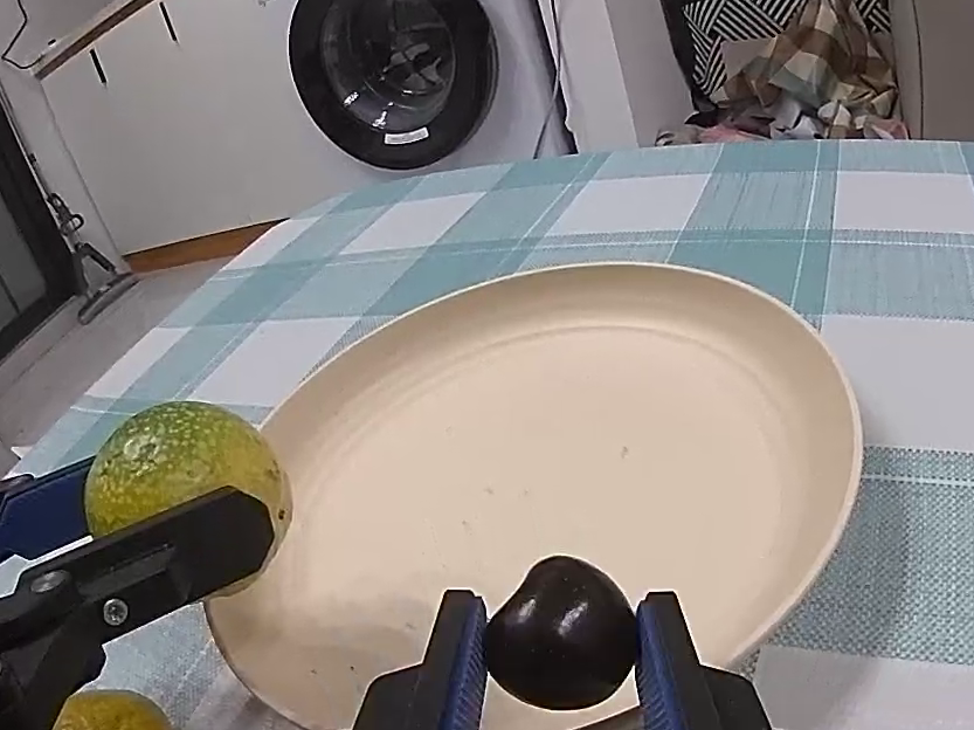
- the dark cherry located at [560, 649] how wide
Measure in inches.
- About 0.9in.
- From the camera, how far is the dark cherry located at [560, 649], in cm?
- About 11.3cm.
